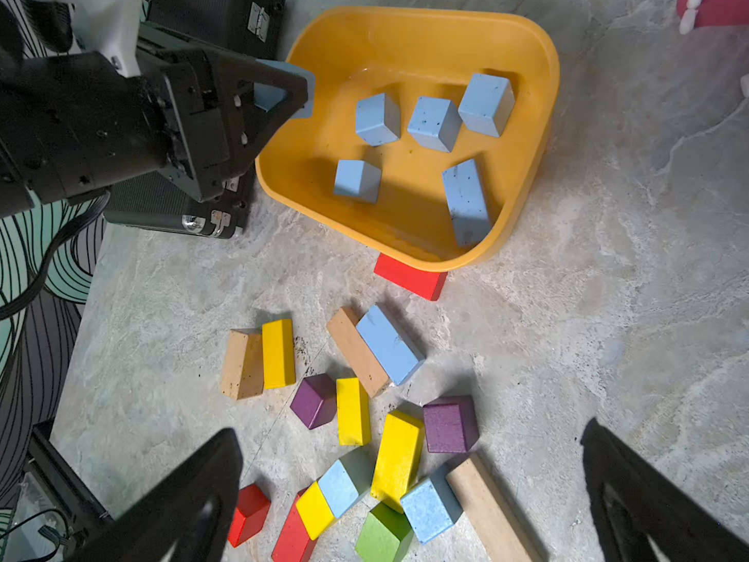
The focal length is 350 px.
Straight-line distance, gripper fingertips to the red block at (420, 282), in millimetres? About 189 millimetres.
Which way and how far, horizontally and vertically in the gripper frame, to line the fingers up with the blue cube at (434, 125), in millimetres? 22 millimetres right, 47 millimetres up.
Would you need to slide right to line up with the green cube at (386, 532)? No.
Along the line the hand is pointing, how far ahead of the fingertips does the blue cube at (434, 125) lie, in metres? About 0.224 metres.
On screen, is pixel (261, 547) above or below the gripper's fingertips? Below.
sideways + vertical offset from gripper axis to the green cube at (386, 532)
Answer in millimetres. 14 millimetres left, 191 millimetres down.
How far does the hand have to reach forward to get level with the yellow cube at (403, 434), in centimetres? About 11.8 centimetres.
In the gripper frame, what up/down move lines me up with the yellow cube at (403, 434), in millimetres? 151 millimetres down.
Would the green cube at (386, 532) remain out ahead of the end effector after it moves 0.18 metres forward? No.
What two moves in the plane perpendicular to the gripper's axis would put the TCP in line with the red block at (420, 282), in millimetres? 12 millimetres right, 60 millimetres down.
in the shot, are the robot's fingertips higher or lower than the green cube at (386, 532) Higher.
